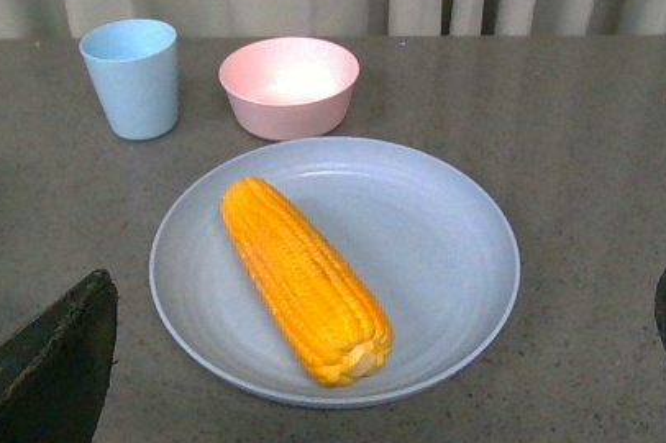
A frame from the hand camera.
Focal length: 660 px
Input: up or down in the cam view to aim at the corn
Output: Go down.
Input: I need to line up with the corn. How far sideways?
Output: For the corn: 1.0 centimetres left.
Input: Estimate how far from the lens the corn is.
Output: About 33.8 centimetres from the camera.
